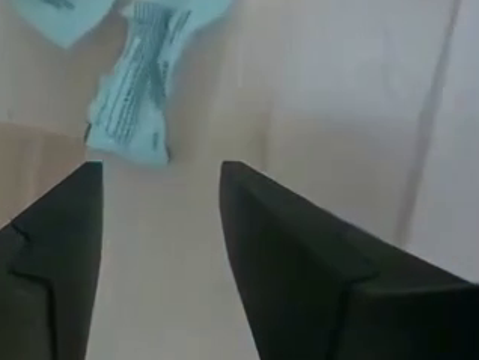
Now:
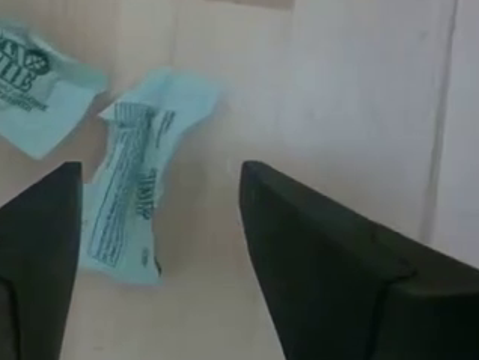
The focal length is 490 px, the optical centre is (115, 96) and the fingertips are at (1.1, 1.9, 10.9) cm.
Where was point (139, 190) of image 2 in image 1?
[152, 80]
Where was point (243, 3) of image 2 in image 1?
out of view
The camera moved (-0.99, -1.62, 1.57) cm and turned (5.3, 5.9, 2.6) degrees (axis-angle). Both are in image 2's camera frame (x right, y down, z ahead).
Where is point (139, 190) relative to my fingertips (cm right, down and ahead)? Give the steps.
In image 1: (152, 80)
Lens distortion: small
Without the rotation = (152, 80) rotated by (-5.3, -5.9, -2.6) degrees = (102, 125)
Shift in y = 125 − 190 = -65 px
Pixels from centre = 125 − 96 = 29 px
Depth = (focal length × move down − pixels from centre × move ahead) / shift = (490 × (-1.62) − 29 × 1.57) / (-65) = (-793.8 − 45.53) / (-65) = -839.33 / (-65) = 12.9 cm
Right of the camera = (x − centre x) × depth / focal length = (139 − 115) × 12.9 / 490 = 0.6 cm
Down from the camera = (y − centre y) × depth / focal length = (190 − 96) × 12.9 / 490 = 2.5 cm
Offset = (right, down, depth) − fingertips = (0.6, 2.5, 12.9) − (1.1, 1.9, 10.9) = (-0.5, 0.6, 2.0) cm
If I closed now, would that point be between the fingertips? no
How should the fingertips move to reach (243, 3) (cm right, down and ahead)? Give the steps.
In image 1: out of view, so can't triangulate
Depth by eye ≈ 13.5 cm
Right of the camera = (x − centre x) × depth / focal length = (243 − 115) × 13.5 / 490 = 3.5 cm
Down from the camera = (y − centre y) × depth / focal length = (3 − 96) × 13.5 / 490 = -2.6 cm
Offset = (right, down, depth) − fingertips = (3.5, -2.6, 13.5) − (1.1, 1.9, 10.9) = (2.4, -4.5, 2.6) cm
If I closed now, would that point be between the fingertips? no
